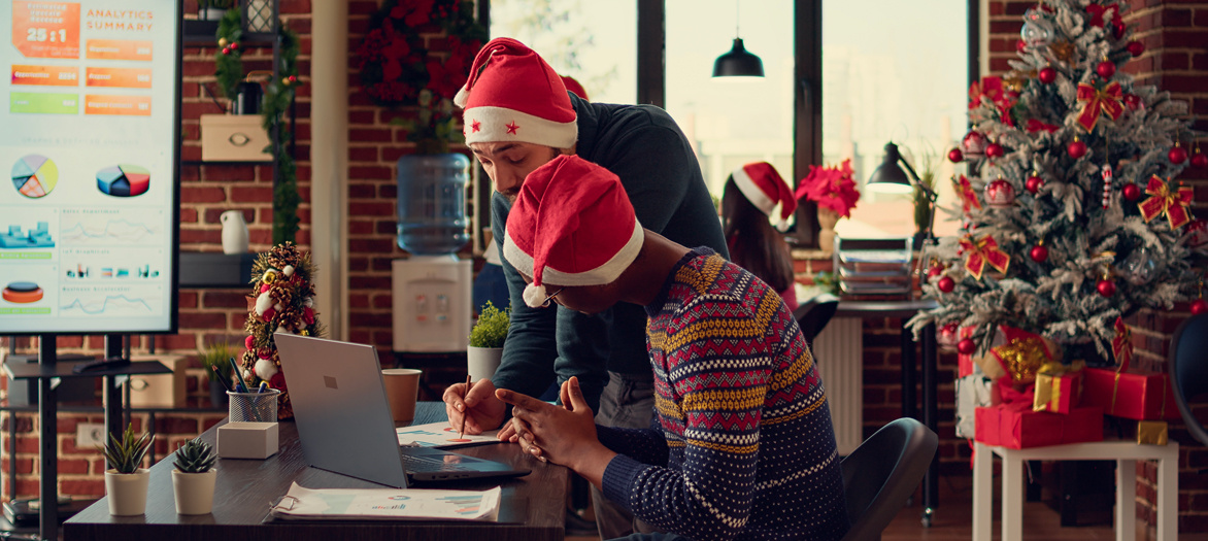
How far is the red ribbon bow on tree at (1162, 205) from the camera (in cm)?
315.0
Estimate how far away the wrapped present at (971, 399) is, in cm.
346.5
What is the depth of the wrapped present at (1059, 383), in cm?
307.2
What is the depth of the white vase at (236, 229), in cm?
353.1
